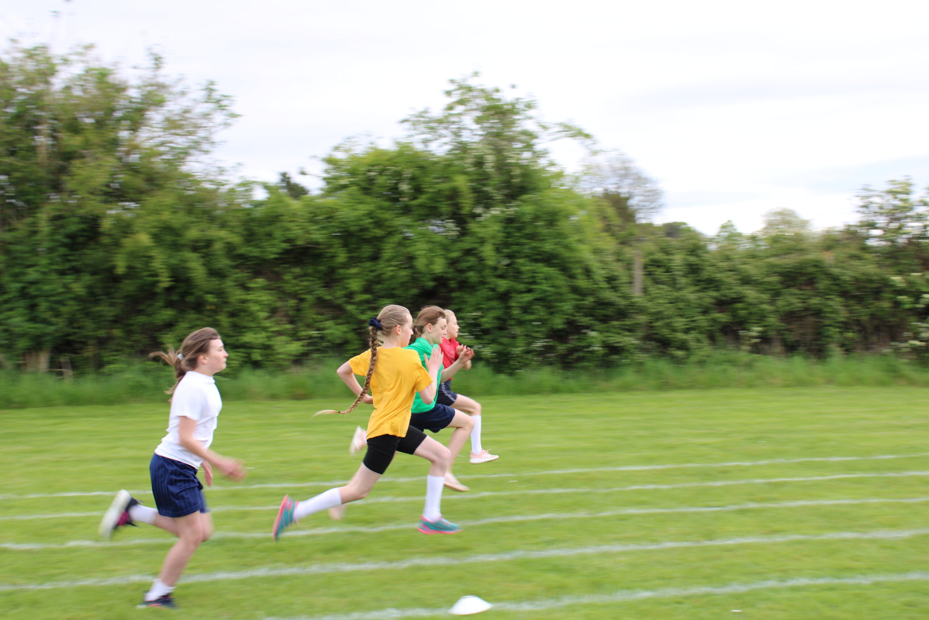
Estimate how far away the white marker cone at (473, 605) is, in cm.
382.4
